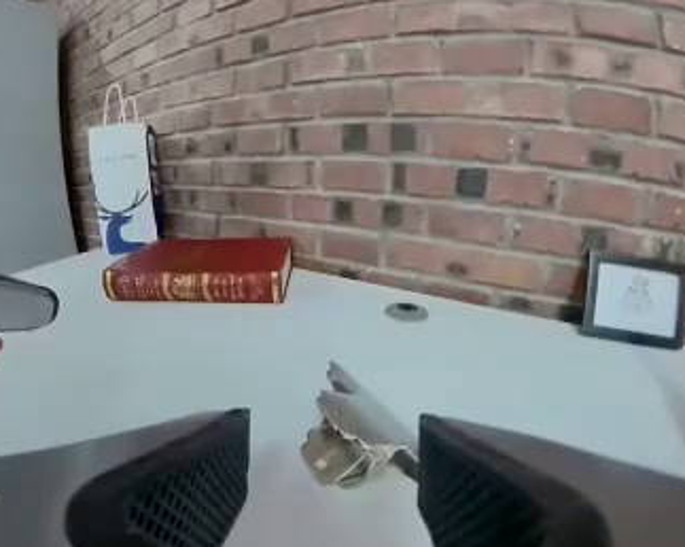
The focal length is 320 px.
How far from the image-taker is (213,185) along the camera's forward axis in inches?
24.27

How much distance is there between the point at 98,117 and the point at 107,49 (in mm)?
200

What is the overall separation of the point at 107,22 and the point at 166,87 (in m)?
0.391

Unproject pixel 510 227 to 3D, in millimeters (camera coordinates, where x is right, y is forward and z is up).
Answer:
(229, 410, 61)

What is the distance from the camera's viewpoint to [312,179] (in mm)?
516

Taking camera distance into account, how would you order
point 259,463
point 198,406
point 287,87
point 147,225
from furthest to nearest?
point 147,225 → point 287,87 → point 198,406 → point 259,463

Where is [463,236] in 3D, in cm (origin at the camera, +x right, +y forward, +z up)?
(17.3, 44.2, 5.2)

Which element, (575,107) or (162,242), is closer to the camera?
(575,107)

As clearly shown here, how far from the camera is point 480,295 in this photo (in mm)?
455

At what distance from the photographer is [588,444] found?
204 mm

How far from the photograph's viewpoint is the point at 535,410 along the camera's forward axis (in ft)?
0.807

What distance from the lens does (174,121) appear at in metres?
0.612

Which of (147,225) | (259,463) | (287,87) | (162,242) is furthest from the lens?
(147,225)

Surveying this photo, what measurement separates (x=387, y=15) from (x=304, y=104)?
18.6 cm

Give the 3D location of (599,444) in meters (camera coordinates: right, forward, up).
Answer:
(0.206, 0.202, -0.137)

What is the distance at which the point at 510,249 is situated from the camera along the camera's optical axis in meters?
0.418

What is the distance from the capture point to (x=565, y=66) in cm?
31.3

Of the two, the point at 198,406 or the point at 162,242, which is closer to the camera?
the point at 198,406

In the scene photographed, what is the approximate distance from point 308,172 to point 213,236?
0.923 feet

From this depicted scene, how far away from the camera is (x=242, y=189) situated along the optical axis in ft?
1.922

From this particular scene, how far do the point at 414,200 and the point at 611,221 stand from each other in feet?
0.893

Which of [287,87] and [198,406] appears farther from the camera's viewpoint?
[287,87]

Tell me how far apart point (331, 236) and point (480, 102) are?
0.994 feet
